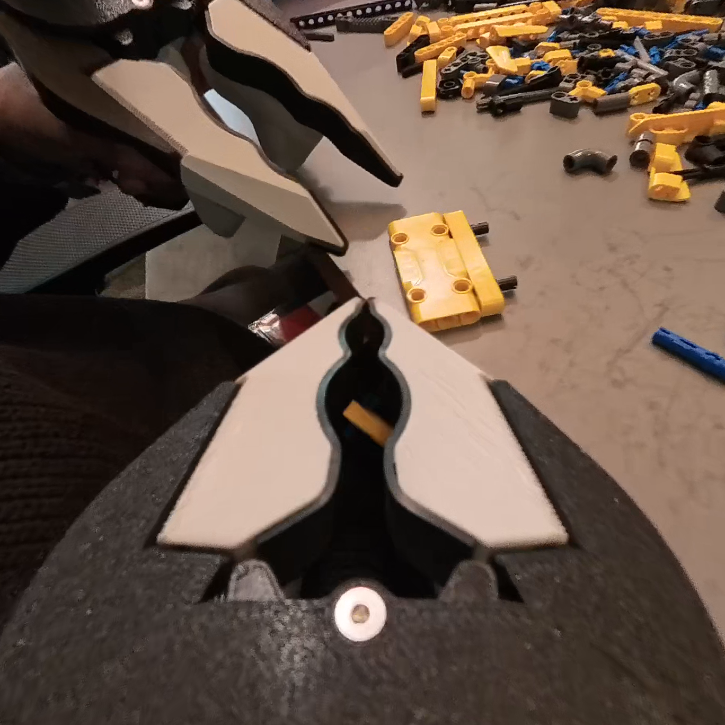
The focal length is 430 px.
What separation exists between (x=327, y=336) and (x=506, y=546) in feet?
0.218

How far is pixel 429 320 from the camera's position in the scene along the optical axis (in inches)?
5.73

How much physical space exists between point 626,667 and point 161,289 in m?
0.266

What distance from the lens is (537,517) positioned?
6.8 cm

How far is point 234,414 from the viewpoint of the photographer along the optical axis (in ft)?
0.290

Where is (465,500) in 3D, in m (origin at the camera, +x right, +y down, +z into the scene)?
(0.017, 0.023, 0.071)

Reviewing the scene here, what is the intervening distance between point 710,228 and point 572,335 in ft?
0.250

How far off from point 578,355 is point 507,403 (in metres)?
0.061

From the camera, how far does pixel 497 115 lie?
223 mm

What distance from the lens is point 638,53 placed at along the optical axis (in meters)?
0.229

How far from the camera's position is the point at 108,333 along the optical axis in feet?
0.674

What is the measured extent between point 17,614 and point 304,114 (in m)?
0.186

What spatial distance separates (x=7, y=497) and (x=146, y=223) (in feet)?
0.860

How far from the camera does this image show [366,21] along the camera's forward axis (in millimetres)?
318

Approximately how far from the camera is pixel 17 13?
0.139m

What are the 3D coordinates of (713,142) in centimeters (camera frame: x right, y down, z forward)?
(14.8, -9.3, 17.2)

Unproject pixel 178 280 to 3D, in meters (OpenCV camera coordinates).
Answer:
(-0.108, -0.049, 0.252)

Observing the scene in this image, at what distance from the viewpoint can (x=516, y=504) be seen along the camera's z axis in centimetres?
7.0
